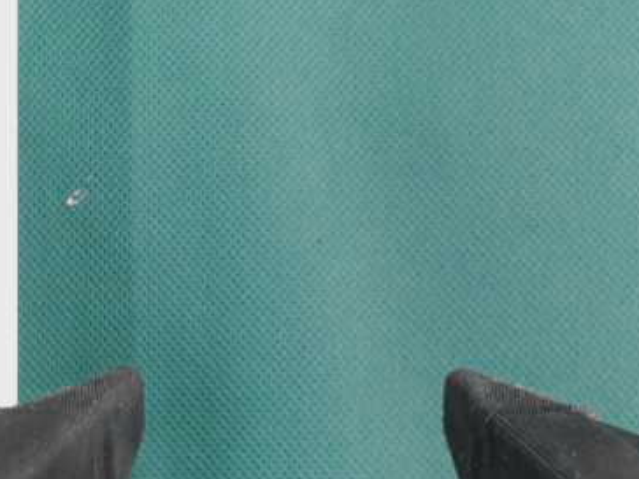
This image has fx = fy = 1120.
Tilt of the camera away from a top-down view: 11 degrees
